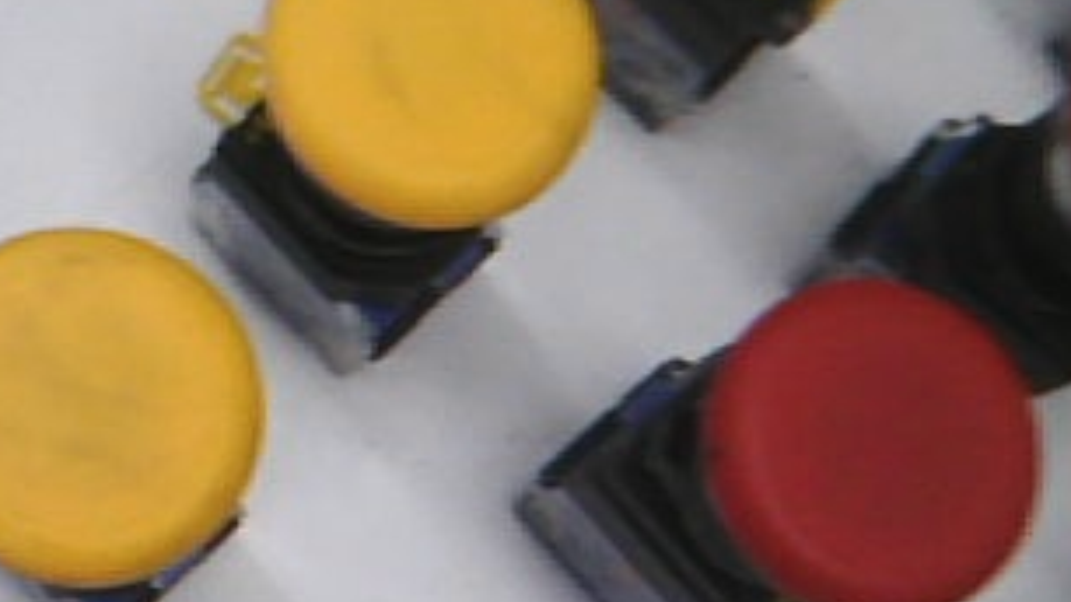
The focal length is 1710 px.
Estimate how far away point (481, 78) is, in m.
0.19
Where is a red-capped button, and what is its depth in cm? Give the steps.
Pixel: (869, 421)
Edge pixels: (705, 451), (1037, 451)
Size in the image = 1037 - 705 = 332 px
Real size ≈ 3.7 cm
Depth = focal length · real size / size in the image = 1710 · 3.7 / 332 = 19.1 cm
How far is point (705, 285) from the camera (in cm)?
26.7
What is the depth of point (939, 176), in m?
0.24
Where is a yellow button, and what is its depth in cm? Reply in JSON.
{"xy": [82, 397], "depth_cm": 17.6}
